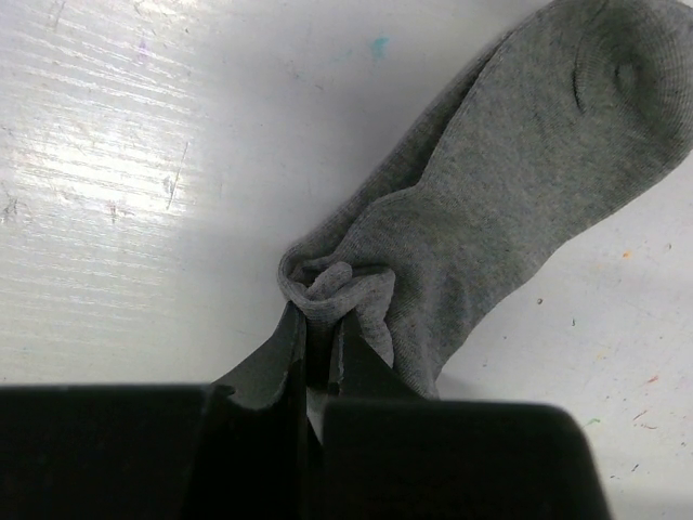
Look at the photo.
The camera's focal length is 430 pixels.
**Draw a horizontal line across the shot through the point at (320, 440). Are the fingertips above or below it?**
In the shot, the fingertips are above the point at (320, 440).

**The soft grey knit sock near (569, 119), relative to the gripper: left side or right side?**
Looks like right.

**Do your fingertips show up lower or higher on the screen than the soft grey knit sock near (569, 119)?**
In the image, the fingertips appear lower than the soft grey knit sock near (569, 119).

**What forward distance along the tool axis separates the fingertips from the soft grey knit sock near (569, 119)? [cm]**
Close to 5.6 cm.

